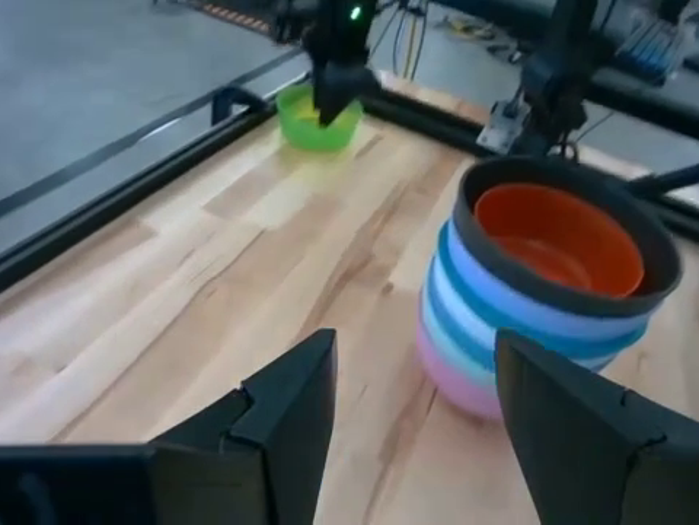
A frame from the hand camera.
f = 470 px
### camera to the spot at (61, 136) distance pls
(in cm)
205.5 centimeters

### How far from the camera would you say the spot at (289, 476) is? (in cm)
6.9 centimeters

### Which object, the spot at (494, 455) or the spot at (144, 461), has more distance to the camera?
the spot at (494, 455)

